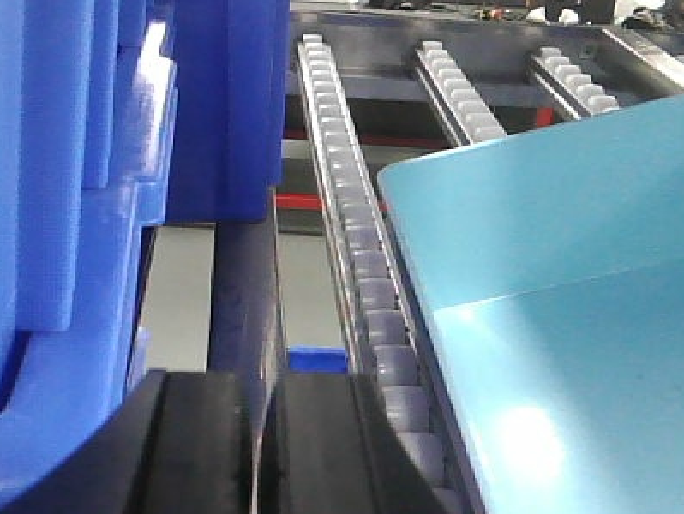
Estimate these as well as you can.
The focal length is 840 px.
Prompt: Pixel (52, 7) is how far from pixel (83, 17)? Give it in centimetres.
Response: 0.8 centimetres

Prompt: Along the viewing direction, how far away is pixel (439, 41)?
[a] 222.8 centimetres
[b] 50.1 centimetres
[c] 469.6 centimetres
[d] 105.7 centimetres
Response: [d]

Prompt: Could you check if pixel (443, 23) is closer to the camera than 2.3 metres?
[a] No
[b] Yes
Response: [b]

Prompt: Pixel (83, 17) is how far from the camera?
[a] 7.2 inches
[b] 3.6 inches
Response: [a]

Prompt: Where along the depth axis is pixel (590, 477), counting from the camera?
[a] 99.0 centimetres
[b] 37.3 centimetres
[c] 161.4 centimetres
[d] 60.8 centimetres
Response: [b]

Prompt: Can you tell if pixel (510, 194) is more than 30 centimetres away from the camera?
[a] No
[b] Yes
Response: [b]

